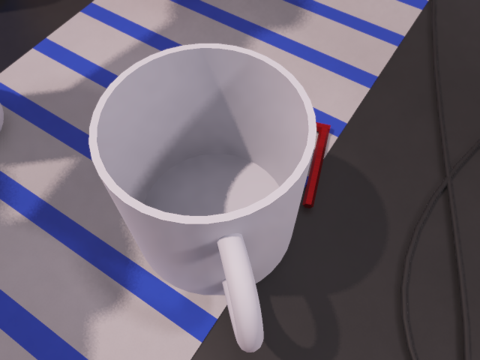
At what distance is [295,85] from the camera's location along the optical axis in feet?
0.577

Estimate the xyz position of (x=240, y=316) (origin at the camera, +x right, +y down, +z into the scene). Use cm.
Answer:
(0.0, 4.7, 14.5)

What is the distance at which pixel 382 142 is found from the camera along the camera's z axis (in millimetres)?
269

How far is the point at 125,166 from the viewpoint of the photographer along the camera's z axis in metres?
0.204

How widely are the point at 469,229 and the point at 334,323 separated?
0.315 feet

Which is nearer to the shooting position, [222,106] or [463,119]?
[222,106]

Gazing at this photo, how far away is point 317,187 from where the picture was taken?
0.252 meters

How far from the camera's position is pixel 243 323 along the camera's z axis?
146 millimetres

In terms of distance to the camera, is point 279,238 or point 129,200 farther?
point 279,238

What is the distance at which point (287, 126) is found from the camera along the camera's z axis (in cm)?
19.9

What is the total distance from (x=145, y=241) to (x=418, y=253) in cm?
14.7

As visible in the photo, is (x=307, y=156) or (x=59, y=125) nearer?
(x=307, y=156)

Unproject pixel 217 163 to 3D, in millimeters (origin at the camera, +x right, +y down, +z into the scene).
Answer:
(-13, -10, 255)

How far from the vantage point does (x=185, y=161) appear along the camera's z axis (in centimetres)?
25.6

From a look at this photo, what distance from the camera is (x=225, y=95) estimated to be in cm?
21.3

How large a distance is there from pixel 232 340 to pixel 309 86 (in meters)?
0.174

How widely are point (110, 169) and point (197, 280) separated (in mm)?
66
